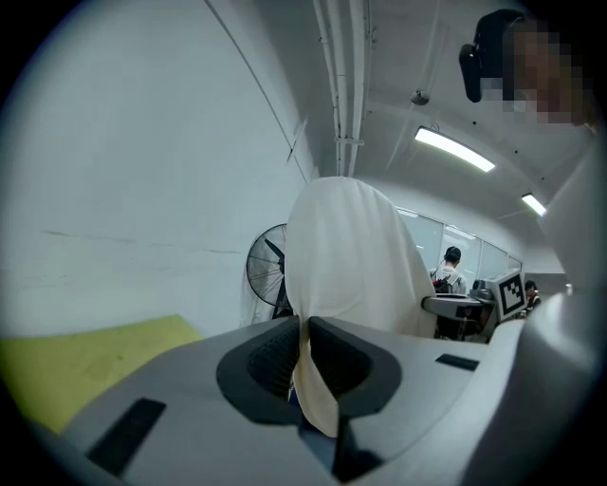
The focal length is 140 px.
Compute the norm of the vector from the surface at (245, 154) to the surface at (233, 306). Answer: 114.8 cm.
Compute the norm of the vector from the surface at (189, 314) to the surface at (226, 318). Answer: 39.3 cm.
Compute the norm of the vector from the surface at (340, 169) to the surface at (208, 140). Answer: 230.5 cm.
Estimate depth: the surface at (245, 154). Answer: 79.5 cm.
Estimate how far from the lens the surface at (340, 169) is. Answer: 234.7 cm.
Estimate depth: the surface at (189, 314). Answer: 65.9 cm.
